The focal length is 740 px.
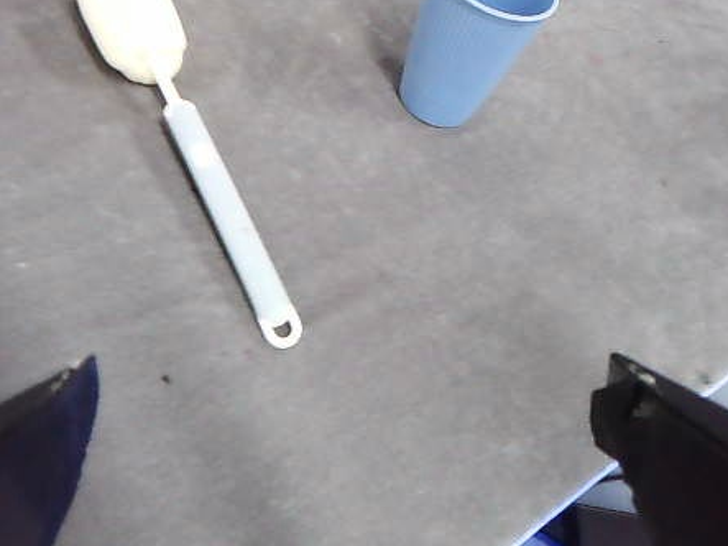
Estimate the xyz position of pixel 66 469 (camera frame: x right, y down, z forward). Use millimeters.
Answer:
(-47, 31, 118)

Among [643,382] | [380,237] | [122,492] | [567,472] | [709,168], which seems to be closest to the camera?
[643,382]

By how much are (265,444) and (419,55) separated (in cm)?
26.8

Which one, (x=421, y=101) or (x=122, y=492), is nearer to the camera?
(x=122, y=492)

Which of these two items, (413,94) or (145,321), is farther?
(413,94)

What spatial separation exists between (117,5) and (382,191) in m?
0.193

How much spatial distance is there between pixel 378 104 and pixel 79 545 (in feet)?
1.088

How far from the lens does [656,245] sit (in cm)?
51.8

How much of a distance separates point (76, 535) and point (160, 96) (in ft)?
0.869

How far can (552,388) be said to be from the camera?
427mm

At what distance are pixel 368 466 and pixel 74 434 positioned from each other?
0.264 metres

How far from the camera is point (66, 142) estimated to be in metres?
0.423

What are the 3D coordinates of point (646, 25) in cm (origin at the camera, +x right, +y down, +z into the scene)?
(25.6, -22.5, 67.3)

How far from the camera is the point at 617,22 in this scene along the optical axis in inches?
26.08

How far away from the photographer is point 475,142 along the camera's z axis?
52.3 cm

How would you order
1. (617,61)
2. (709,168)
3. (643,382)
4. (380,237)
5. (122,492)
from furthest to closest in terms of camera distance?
(617,61), (709,168), (380,237), (122,492), (643,382)

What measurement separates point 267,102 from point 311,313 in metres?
0.160

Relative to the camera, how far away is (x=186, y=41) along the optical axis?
1.633 ft

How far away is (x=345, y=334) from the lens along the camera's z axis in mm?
407

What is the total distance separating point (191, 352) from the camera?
0.375 m

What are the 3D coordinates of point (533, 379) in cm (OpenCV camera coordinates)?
(9.5, 6.0, 42.7)

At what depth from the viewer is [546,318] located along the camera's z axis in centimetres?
45.4

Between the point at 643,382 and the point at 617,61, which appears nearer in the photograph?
the point at 643,382
